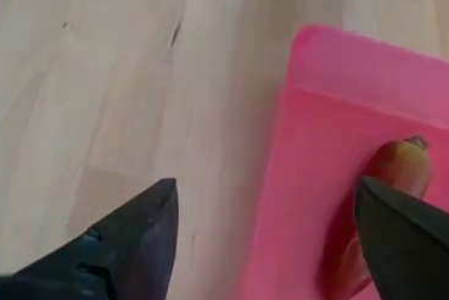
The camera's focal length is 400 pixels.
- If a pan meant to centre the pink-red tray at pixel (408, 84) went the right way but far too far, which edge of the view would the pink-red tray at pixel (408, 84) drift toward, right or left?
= left
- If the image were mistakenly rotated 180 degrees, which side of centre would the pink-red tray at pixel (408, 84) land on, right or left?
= left
